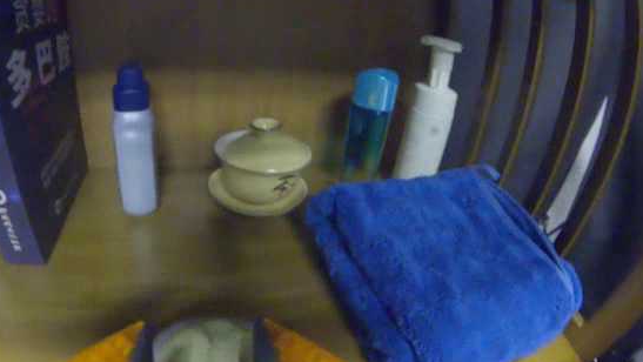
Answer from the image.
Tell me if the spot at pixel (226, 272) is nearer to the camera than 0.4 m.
yes
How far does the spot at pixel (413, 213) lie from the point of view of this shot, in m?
0.252
